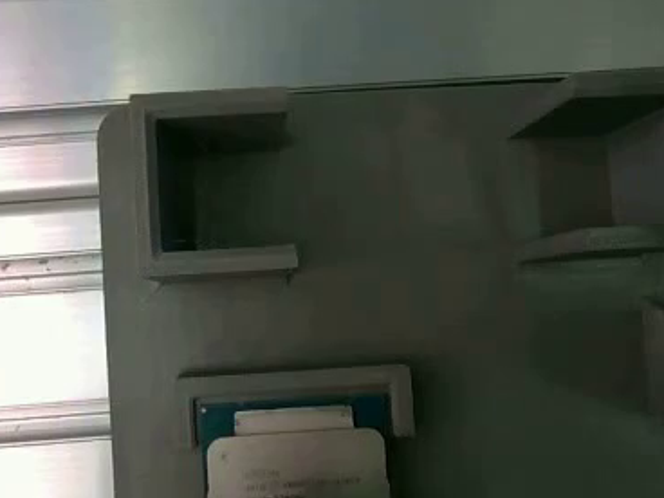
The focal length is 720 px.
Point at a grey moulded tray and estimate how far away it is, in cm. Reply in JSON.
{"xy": [623, 145], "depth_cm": 18.0}
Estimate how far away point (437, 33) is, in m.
0.195
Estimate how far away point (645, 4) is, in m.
0.197
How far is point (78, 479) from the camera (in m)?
0.187
